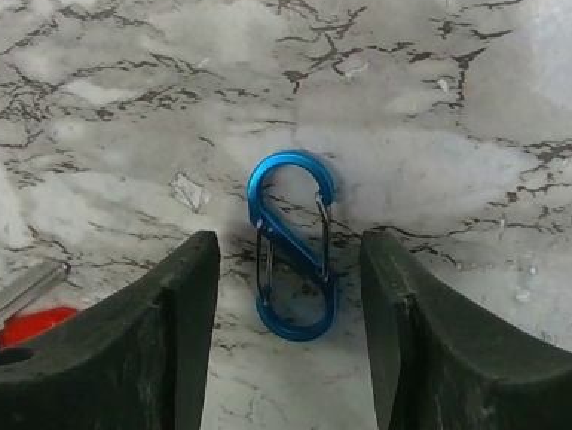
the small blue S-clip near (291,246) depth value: 0.157 m
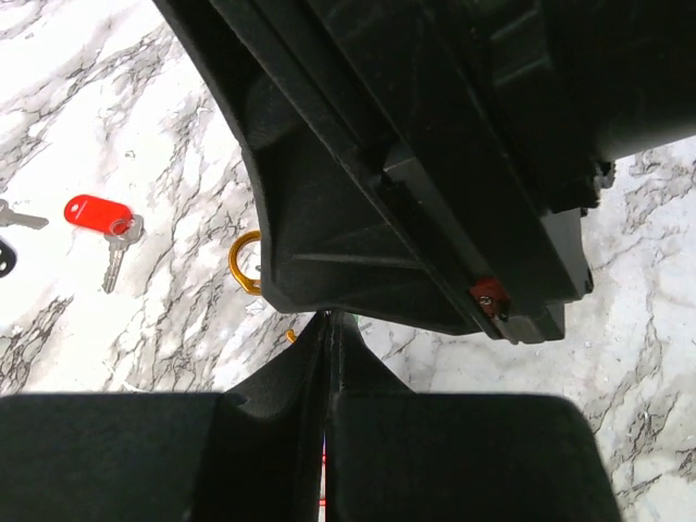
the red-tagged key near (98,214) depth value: 0.276 m
